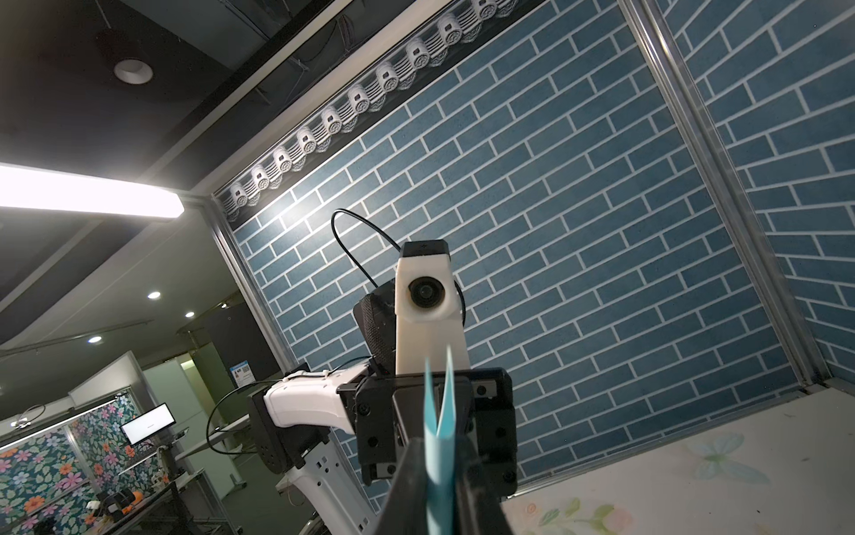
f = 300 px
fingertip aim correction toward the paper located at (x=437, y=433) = 0.1 cm to the right, then 1.6 cm up
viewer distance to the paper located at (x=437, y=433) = 8.2 cm
